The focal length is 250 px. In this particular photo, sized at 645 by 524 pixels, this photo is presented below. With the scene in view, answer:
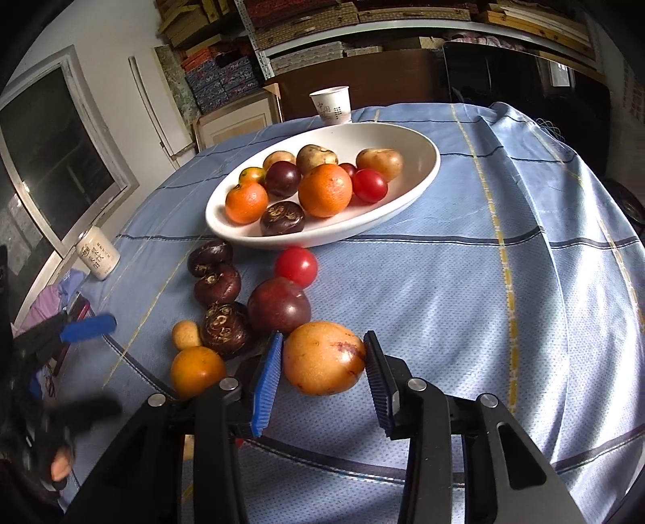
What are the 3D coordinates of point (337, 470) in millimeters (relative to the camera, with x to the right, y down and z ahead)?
(6, 96, 94)

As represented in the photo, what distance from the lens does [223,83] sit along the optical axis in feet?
3.655

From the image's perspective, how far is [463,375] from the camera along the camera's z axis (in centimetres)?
10.9

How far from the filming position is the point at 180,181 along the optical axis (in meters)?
0.494

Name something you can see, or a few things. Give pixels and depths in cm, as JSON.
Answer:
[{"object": "yellow-orange fruit", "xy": [325, 357], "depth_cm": 10.4}, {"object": "white bowl", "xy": [419, 186], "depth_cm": 16.6}, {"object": "dark plum", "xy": [279, 304], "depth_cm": 13.7}, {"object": "blue tablecloth", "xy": [464, 282], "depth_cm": 14.7}]

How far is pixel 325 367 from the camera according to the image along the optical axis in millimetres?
103

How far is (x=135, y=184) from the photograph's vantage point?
106.8 centimetres

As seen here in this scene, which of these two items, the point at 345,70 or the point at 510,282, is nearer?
the point at 510,282

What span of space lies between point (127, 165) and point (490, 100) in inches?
73.59

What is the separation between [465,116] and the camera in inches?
13.76

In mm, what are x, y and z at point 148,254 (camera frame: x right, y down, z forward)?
(-263, -31, 303)

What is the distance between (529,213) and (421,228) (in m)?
0.102

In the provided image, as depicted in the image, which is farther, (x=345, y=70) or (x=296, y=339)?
(x=345, y=70)

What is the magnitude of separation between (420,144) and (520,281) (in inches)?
7.19

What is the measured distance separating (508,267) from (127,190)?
1630 mm

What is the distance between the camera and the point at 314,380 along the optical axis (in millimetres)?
103

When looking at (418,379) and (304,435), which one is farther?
(304,435)

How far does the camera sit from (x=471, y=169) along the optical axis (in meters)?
0.230
